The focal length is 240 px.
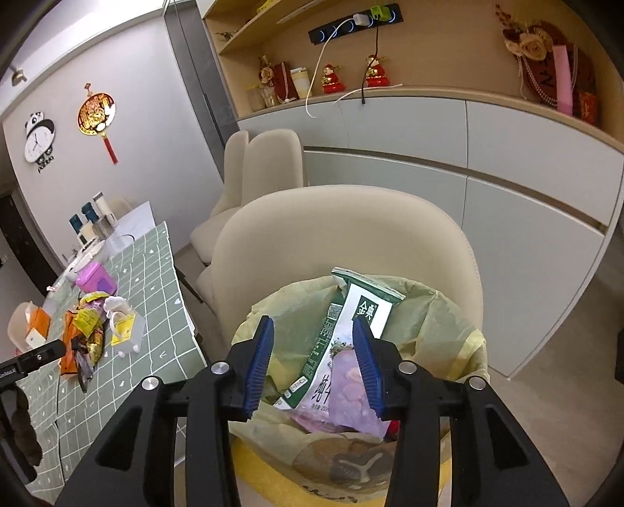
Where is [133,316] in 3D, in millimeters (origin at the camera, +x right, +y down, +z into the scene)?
(-306, 92, 322)

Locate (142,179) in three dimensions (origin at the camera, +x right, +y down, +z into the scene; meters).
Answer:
(-1.500, -0.730, 1.637)

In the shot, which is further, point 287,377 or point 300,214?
point 300,214

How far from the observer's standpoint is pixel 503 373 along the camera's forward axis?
2.287 ft

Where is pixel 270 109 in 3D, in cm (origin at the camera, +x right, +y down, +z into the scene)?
(-19.1, -69.5, 92.9)

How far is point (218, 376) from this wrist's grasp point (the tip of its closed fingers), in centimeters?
6.7

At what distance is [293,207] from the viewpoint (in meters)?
0.288

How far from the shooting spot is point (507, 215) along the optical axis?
1.465 ft

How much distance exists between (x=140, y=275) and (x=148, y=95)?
1.958 m

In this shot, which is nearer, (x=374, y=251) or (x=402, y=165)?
(x=374, y=251)

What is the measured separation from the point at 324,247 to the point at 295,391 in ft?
0.529

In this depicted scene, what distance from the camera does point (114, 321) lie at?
28.0 centimetres

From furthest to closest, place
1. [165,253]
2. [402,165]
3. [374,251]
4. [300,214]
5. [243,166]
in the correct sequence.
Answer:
[243,166]
[402,165]
[165,253]
[300,214]
[374,251]

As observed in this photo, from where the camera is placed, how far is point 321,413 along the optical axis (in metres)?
0.180

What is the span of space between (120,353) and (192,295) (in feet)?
4.664

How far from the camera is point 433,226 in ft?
0.727

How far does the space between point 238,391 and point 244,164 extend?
3.342 feet

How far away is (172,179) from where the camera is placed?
72.16 inches

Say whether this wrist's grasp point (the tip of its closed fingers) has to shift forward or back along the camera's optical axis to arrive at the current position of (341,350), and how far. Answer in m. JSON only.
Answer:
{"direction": "forward", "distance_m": 0.074}

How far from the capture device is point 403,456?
4.1 cm

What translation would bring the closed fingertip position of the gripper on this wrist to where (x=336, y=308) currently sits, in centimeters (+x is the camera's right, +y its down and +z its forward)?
(2.2, 0.8, 10.2)

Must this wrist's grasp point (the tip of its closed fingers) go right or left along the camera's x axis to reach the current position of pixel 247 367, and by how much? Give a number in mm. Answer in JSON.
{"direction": "left", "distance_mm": 25}

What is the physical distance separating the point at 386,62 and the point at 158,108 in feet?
6.175

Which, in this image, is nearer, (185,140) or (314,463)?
(314,463)

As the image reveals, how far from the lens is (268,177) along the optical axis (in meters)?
0.858

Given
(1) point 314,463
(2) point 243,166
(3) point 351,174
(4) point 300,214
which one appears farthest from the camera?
(2) point 243,166

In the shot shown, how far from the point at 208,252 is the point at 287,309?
104.3cm
